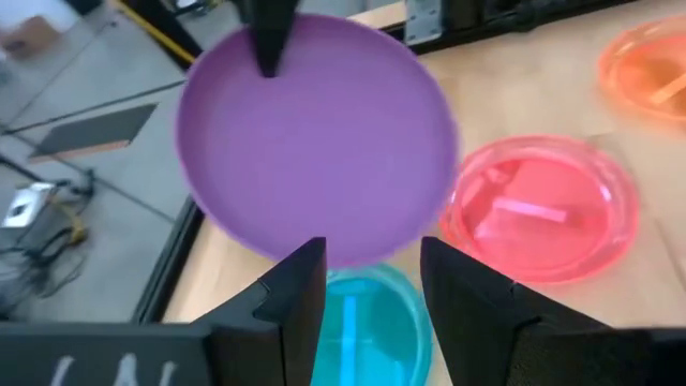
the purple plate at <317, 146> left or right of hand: Left.
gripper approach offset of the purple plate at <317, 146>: 6.2 inches.
